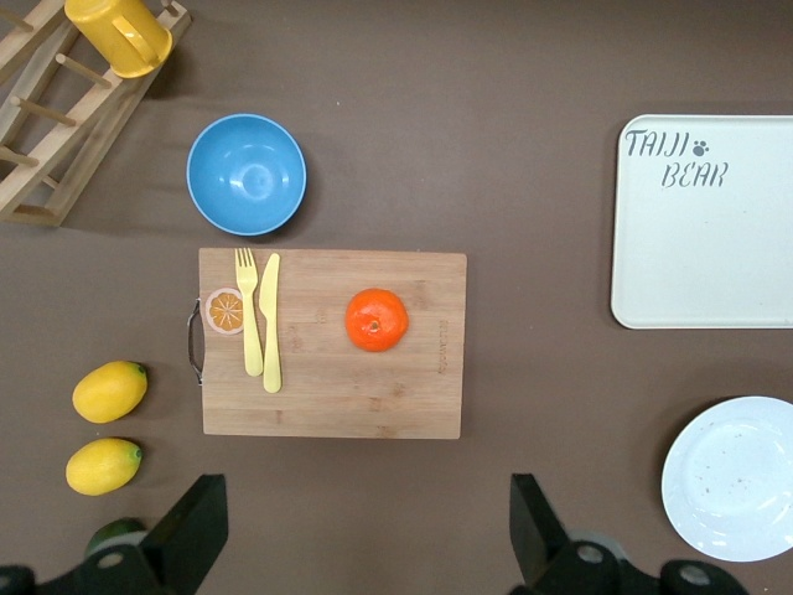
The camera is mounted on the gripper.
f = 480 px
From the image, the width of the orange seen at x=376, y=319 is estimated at 7.3 cm.
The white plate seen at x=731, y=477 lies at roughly 63.7 cm from the camera.
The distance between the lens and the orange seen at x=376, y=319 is 54.2 cm.
